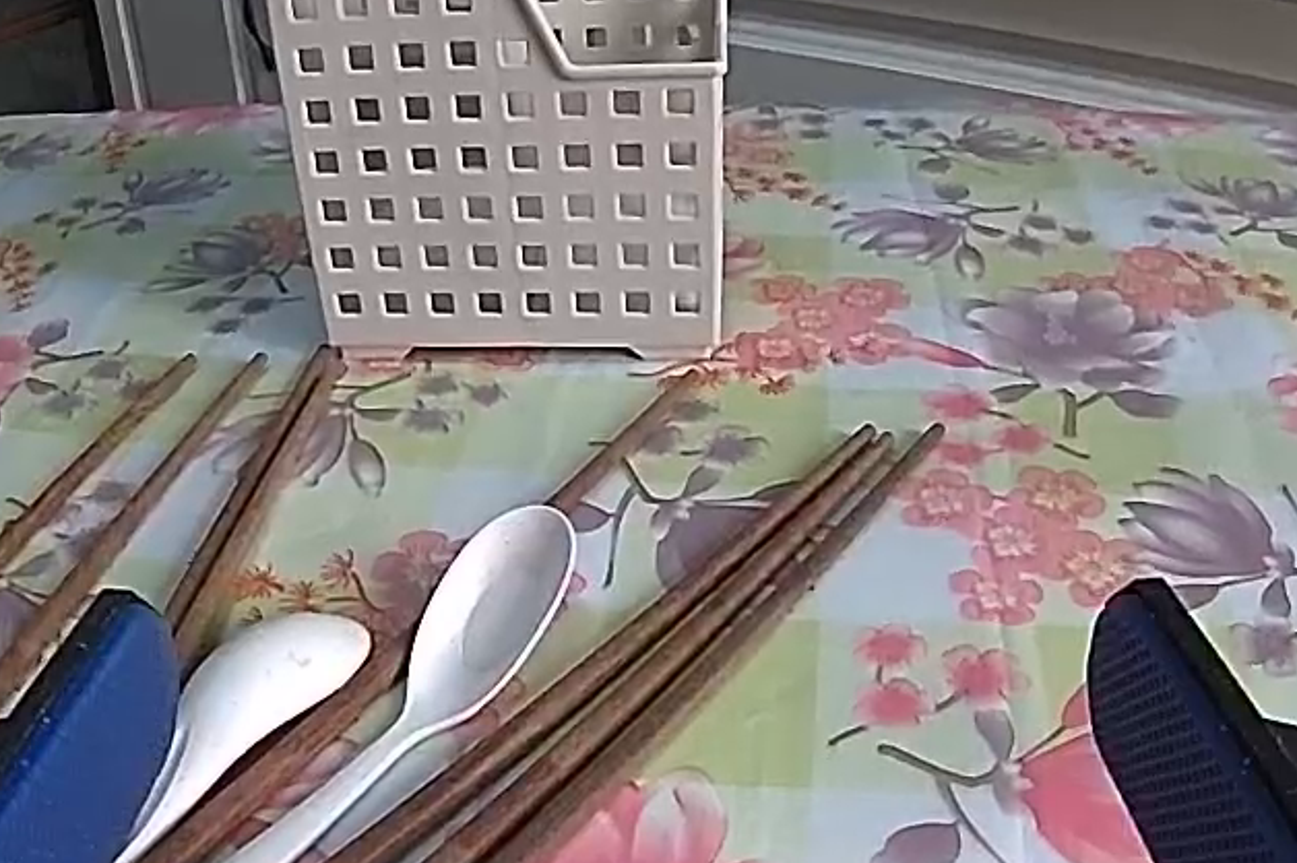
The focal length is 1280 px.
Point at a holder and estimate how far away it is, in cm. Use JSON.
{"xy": [515, 129], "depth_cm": 40.8}
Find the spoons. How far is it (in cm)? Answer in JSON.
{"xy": [453, 634], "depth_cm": 31.2}
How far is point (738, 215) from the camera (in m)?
0.55
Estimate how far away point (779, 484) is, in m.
0.38
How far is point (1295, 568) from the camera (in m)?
0.33
